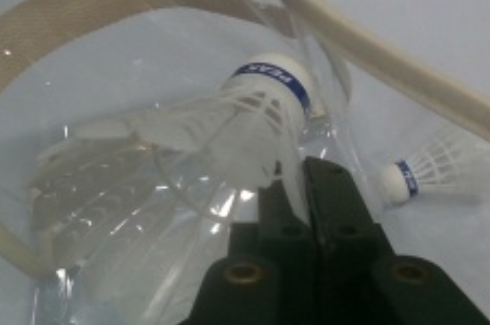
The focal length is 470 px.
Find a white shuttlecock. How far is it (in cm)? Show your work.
Location: (458, 165)
Endpoints: (442, 131), (450, 193)
Span in pixels = sqrt((450 - 442)^2 + (193 - 131)^2) = 63 px
Actual span: about 4.1 cm
Depth = focal length * actual span / span in pixels = 470 * 4.1 / 63 = 30.6 cm
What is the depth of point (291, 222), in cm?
9.0
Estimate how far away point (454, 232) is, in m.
0.323
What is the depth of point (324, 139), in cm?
32.2
